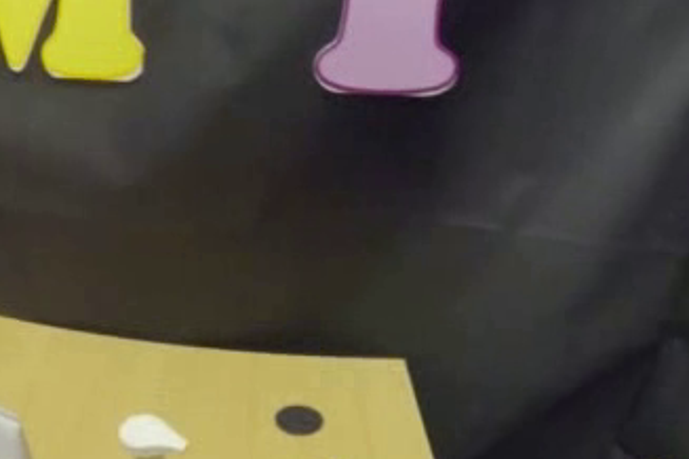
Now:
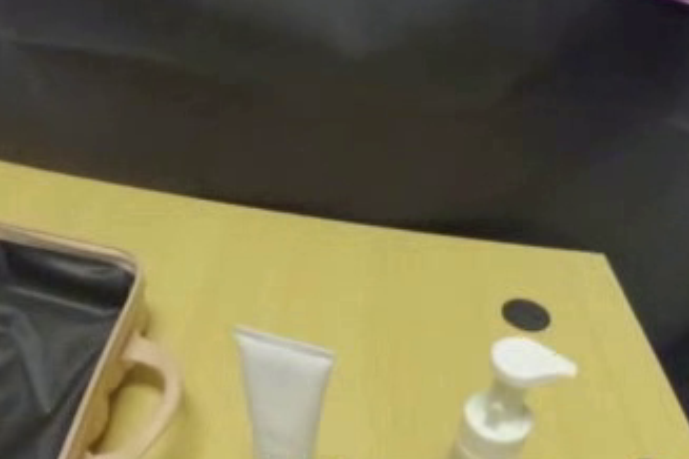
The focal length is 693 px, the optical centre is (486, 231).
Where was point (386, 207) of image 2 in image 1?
[189, 326]
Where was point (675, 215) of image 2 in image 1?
[475, 308]
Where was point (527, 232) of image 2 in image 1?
[319, 343]
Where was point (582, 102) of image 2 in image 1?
[346, 207]
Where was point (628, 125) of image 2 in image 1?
[399, 224]
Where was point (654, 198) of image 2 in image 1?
[447, 294]
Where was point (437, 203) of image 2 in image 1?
[233, 319]
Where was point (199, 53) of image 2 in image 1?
[7, 196]
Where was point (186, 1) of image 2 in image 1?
out of view
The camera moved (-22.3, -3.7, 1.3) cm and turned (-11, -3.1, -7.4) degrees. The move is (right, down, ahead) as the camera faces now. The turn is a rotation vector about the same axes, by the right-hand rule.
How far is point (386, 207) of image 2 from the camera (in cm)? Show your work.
Match in image 1: (189, 326)
Lens distortion: too large to triangulate
Depth ~ 84.9 cm
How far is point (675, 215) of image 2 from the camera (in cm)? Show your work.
Match in image 1: (475, 308)
Lens distortion: too large to triangulate
Depth ~ 91.0 cm
